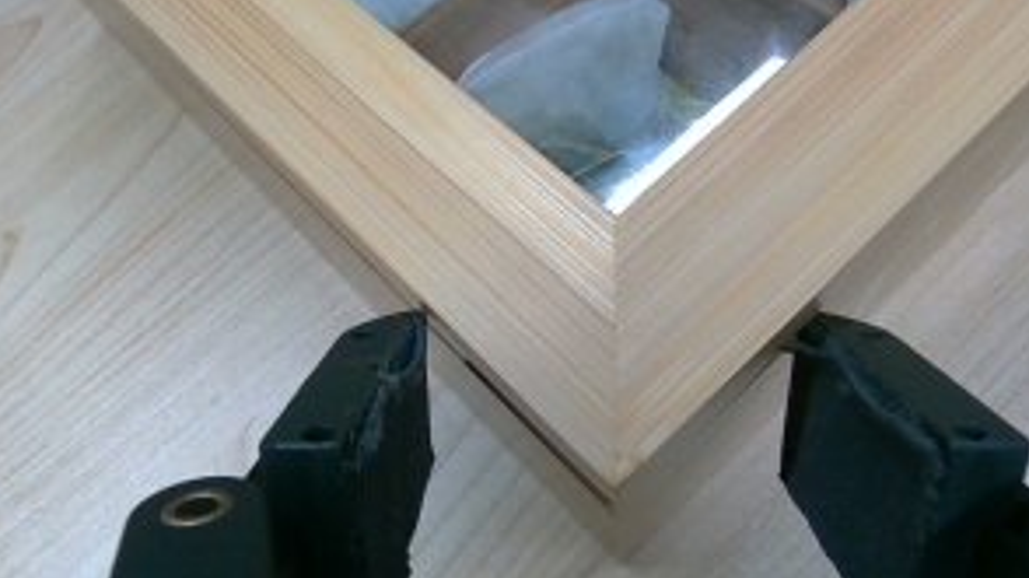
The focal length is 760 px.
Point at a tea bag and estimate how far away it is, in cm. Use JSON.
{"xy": [568, 82], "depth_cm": 14.1}
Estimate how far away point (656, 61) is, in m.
0.148
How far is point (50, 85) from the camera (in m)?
0.228
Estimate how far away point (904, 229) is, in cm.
10.2
